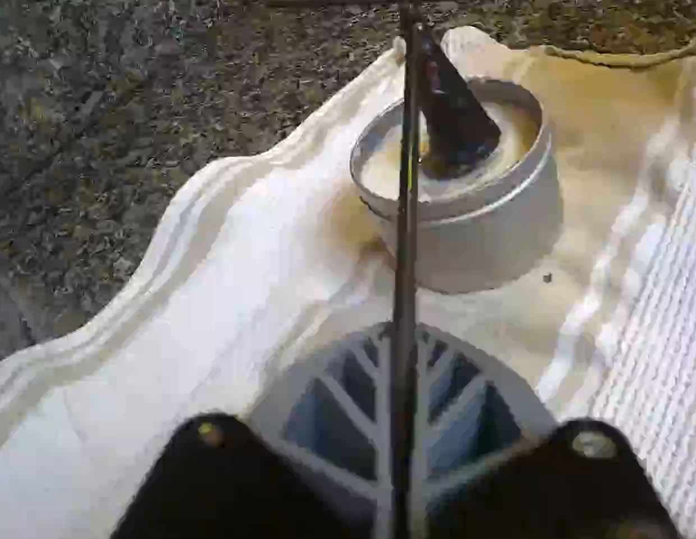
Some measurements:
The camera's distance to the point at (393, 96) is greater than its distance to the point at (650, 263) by 5.8 inches.
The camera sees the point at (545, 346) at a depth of 7.4 inches.
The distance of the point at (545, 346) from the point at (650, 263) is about 2.0 inches.
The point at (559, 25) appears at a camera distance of 12.9 inches.
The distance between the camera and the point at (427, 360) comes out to 4.0 inches.
